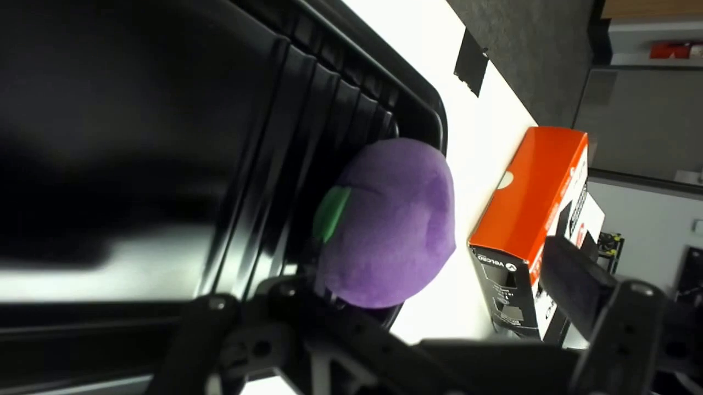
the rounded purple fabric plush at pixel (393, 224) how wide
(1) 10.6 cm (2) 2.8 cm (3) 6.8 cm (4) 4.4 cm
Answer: (3) 6.8 cm
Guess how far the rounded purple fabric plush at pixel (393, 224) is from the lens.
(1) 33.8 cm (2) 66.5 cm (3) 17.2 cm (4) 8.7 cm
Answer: (3) 17.2 cm
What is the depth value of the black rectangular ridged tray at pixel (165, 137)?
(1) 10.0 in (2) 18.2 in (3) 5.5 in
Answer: (3) 5.5 in
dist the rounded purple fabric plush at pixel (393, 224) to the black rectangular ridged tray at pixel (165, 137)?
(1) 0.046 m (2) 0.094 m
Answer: (2) 0.094 m
